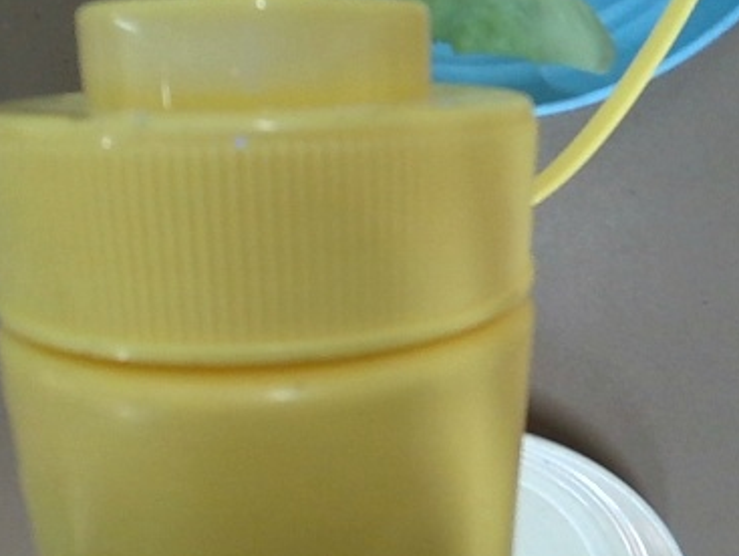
Input: How much distance separates the camera from the yellow squeeze bottle at (266, 430)? Give it in inches. Reply in plain English.
Output: The range from the camera to the yellow squeeze bottle at (266, 430) is 2.6 inches.
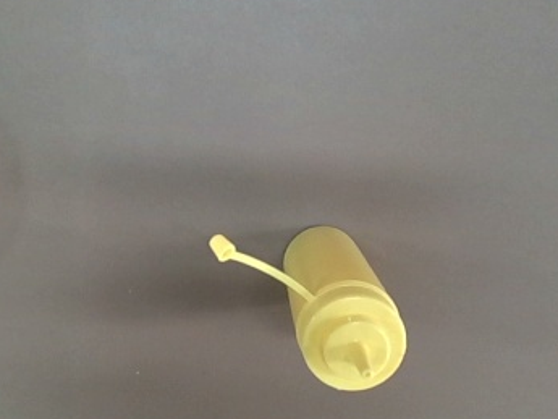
Input: How much distance separates the camera from the yellow squeeze bottle at (348, 322)? Give it in inches. Reply in plain English.
Output: The range from the camera to the yellow squeeze bottle at (348, 322) is 14.2 inches.
